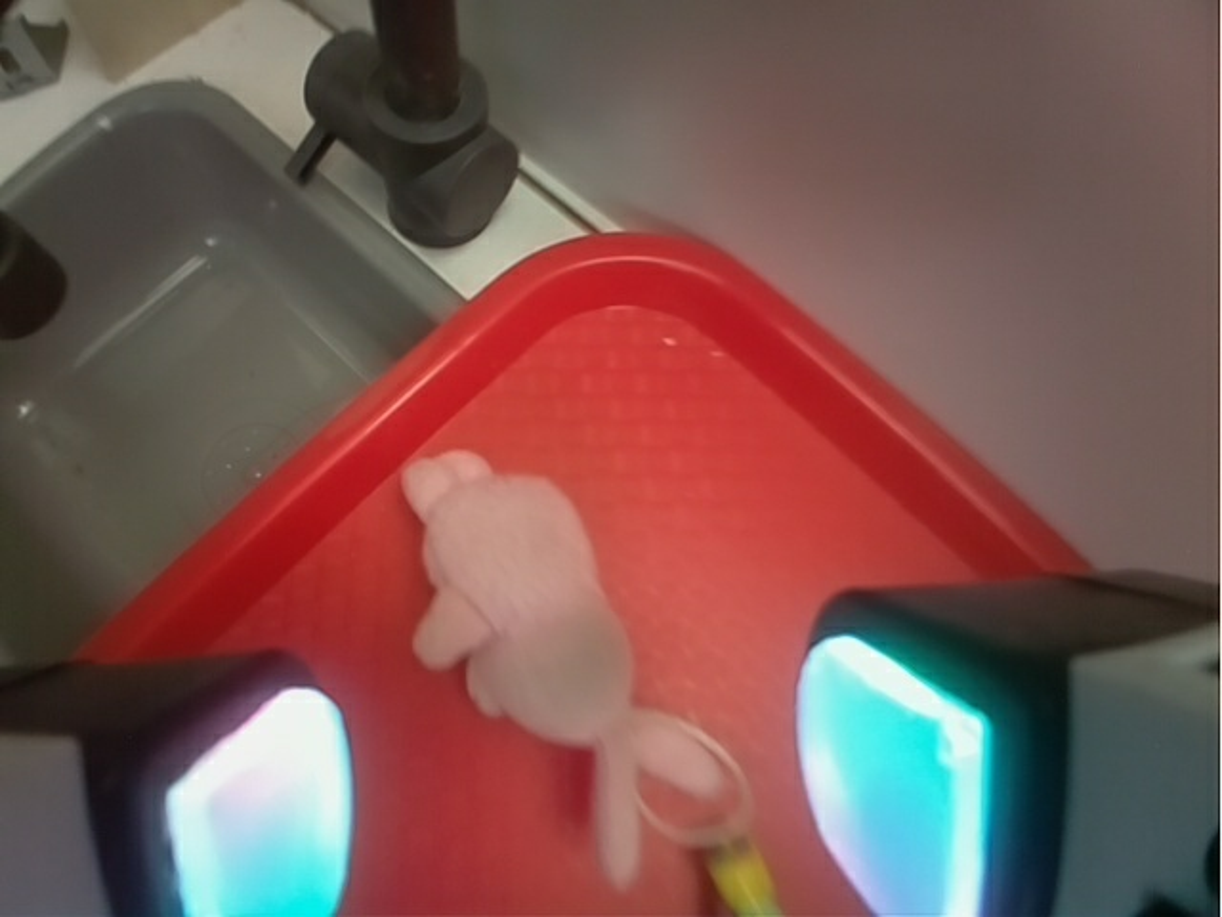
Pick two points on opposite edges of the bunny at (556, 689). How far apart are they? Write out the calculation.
Real size ~ 9.6 cm
Opposite edges: (426, 459), (638, 835)
Apparent size = sqrt((638 - 426)**2 + (835 - 459)**2) = 432 px
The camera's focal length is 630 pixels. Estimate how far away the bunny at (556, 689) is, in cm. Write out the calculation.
Depth = focal length * real size / apparent size = 630 * 9.6 / 432 = 14.0 cm
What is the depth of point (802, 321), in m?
0.182
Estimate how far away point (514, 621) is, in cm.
13.2
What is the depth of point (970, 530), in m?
0.173
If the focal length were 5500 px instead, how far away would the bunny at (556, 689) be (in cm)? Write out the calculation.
Depth = focal length * real size / apparent size = 5500 * 9.6 / 432 = 122.2 cm
